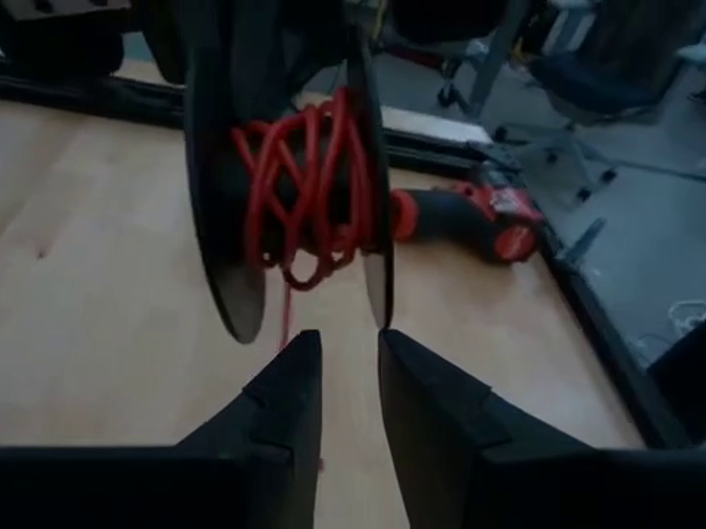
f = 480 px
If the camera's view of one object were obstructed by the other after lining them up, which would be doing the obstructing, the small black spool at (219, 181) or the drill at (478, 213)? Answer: the small black spool
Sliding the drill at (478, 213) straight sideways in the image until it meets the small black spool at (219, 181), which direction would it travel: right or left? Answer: left
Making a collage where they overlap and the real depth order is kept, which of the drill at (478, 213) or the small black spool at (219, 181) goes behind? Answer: the drill
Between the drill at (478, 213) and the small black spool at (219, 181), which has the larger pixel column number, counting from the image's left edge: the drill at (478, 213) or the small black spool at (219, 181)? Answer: the drill
